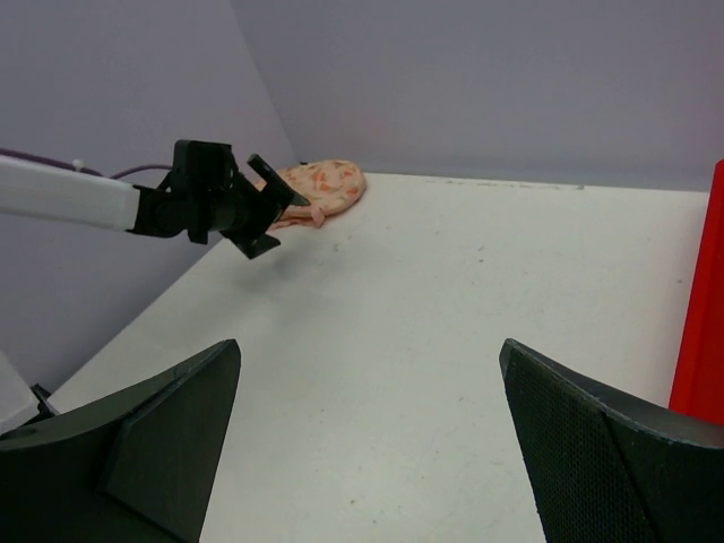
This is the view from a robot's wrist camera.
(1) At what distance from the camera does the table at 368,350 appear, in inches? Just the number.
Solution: 23.6
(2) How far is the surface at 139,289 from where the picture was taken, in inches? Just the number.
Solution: 34.4
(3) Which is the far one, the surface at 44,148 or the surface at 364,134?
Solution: surface at 364,134
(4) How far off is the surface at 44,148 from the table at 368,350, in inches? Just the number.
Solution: 24.1
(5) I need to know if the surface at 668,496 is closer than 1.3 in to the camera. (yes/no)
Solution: No.
